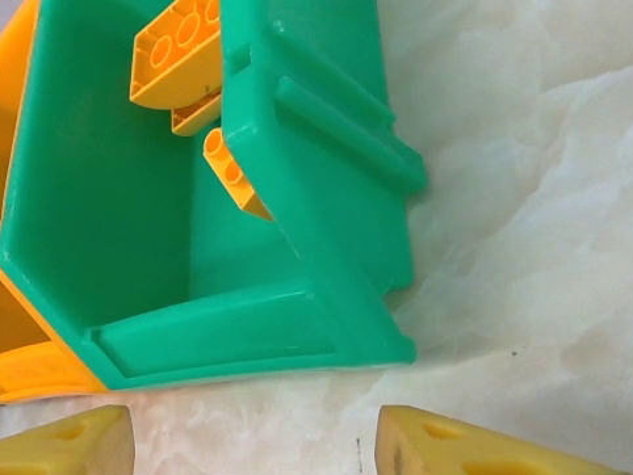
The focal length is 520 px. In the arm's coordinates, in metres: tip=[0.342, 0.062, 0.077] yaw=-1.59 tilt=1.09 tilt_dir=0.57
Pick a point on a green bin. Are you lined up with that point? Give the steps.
Green bin: pixel (357, 218)
Spot straight below the gripper: (438, 433)
Offset right in the image ≈ 0.006 m (measured in the arm's xy plane; from this camera angle, the point appears left of the landing spot)
Offset up in the image ≈ 0.049 m
Image right, in the arm's axes = (cos(yaw), sin(yaw)) = (cos(-1.59), sin(-1.59)) = (-0.019, -1.000)
Image up, in the arm's axes = (-sin(yaw), cos(yaw)) = (1.000, -0.019)
Move = offset right × image right + offset up × image up = 0.006 × (-0.019, -1.000) + 0.049 × (1.000, -0.019) = (0.049, -0.007) m
Goal = tip + move = (0.342, 0.062) + (0.049, -0.007) = (0.391, 0.055) m
Distance to move = √(0.049² + (-0.007)²) = 0.049 m
Lined up (within 0.02 m)? 0.049 ≥ 0.02, so no
